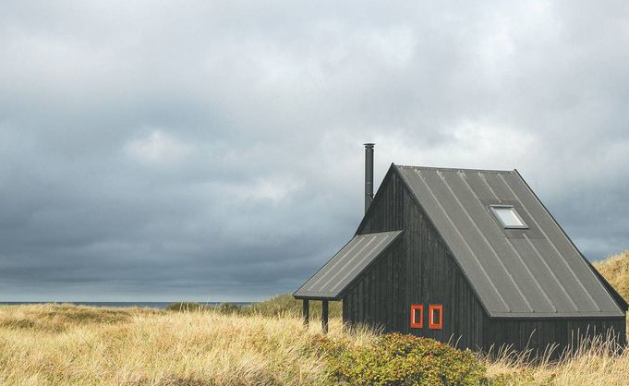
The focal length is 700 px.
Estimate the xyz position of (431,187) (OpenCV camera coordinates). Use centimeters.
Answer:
(391, -13, 2363)

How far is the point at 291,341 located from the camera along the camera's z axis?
16.9 metres

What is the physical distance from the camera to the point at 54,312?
34.6 metres

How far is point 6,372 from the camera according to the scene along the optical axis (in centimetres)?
1223

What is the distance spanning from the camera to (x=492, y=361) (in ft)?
61.5

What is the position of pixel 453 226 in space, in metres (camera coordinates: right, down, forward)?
(4.35, 1.08, 22.00)

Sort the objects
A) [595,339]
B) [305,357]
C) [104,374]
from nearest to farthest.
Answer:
[104,374], [305,357], [595,339]

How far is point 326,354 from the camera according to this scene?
615 inches

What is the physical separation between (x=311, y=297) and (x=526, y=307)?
7.17 m

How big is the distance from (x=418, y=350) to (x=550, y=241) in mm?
9567

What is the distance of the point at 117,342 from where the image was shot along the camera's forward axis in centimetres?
1725

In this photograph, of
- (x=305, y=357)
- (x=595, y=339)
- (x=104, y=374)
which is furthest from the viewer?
(x=595, y=339)

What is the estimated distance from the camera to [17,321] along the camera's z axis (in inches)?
1148

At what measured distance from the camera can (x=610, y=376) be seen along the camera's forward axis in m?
16.6

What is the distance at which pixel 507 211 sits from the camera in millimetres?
23687

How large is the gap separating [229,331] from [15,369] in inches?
225

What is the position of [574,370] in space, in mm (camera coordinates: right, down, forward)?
(6574, 4504, 17572)

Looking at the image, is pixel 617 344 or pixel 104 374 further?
pixel 617 344

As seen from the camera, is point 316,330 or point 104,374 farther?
point 316,330

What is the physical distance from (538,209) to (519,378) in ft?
32.6

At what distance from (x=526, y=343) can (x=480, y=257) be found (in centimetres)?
296

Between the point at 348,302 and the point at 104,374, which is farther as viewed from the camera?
the point at 348,302

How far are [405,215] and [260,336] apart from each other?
817 centimetres
